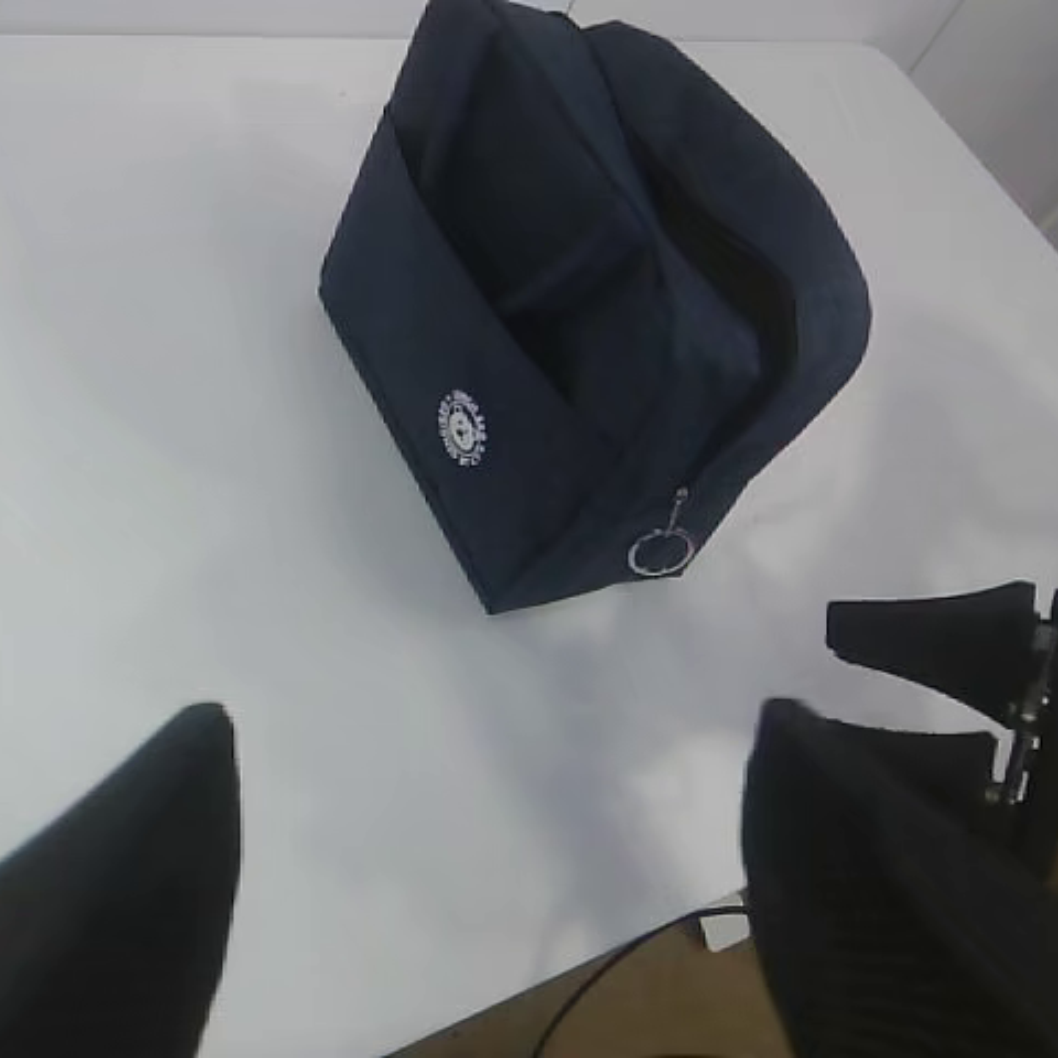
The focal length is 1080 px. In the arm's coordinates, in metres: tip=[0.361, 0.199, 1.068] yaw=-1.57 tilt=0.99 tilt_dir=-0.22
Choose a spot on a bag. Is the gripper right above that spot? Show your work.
Bag: at (594, 296)
Going straight down, the gripper lands: below the image
Offset right in the image ≈ 0.094 m
Offset up in the image ≈ 0.246 m
Image right, in the arm's axes = (cos(yaw), sin(yaw)) = (cos(-1.57), sin(-1.57)) = (0.001, -1.000)
Image up, in the arm's axes = (-sin(yaw), cos(yaw)) = (1.000, 0.001)
Move = offset right × image right + offset up × image up = 0.094 × (0.001, -1.000) + 0.246 × (1.000, 0.001) = (0.246, -0.094) m
Goal = tip + move = (0.361, 0.199) + (0.246, -0.094) = (0.607, 0.105) m
Length of the move = √(0.246² + (-0.094)²) = 0.263 m
Lined up (within 0.02 m)? 0.263 ≥ 0.02, so no
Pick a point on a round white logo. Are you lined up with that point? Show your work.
Round white logo: at (461, 419)
Going straight down, the gripper lands: below the image
Offset right in the image ≈ 0.073 m
Offset up in the image ≈ 0.253 m
Image right, in the arm's axes = (cos(yaw), sin(yaw)) = (cos(-1.57), sin(-1.57)) = (0.001, -1.000)
Image up, in the arm's axes = (-sin(yaw), cos(yaw)) = (1.000, 0.001)
Move = offset right × image right + offset up × image up = 0.073 × (0.001, -1.000) + 0.253 × (1.000, 0.001) = (0.253, -0.073) m
Goal = tip + move = (0.361, 0.199) + (0.253, -0.073) = (0.614, 0.126) m
Length of the move = √(0.253² + (-0.073)²) = 0.263 m
Lined up (within 0.02 m)? 0.263 ≥ 0.02, so no
